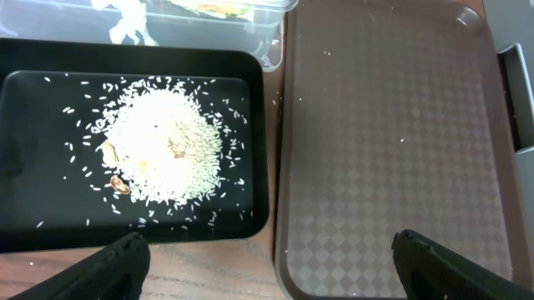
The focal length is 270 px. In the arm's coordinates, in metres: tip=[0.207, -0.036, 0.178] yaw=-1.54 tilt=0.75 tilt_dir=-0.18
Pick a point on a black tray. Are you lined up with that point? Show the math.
Black tray: pixel (42, 197)
Where the gripper would land if lowered straight down: (233, 233)
Gap right in the image ~ -0.180 m
Gap up in the image ~ 0.033 m
Image right, in the arm's axes = (cos(yaw), sin(yaw)) = (cos(-1.54), sin(-1.54)) = (0.031, -1.000)
Image up, in the arm's axes = (-sin(yaw), cos(yaw)) = (1.000, 0.031)
Move = gap right * image right + gap up * image up = -0.180 * (0.031, -1.000) + 0.033 * (1.000, 0.031) = (0.027, 0.181) m
Goal = tip + move = (0.207, -0.036) + (0.027, 0.181) = (0.234, 0.145) m
Length of the move = sqrt(0.027**2 + 0.181**2) = 0.183 m
Lined up (within 0.02 m)? 0.183 >= 0.02, so no
